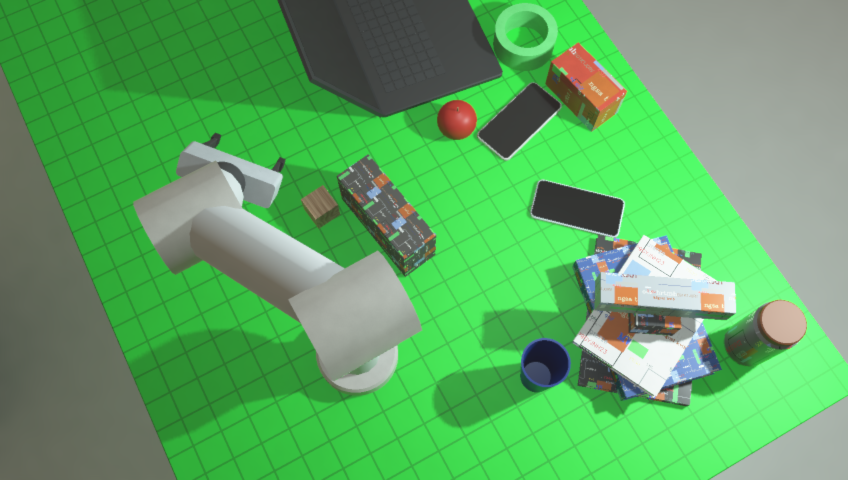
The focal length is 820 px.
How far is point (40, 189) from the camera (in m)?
2.147
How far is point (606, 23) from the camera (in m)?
2.325
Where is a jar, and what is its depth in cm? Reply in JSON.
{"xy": [765, 333], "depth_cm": 113.9}
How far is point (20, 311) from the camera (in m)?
2.034
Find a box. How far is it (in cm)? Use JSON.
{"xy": [387, 215], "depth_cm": 125.5}
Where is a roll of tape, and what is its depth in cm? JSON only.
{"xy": [529, 20], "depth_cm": 146.2}
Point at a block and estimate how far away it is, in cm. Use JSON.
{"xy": [320, 206], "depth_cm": 131.5}
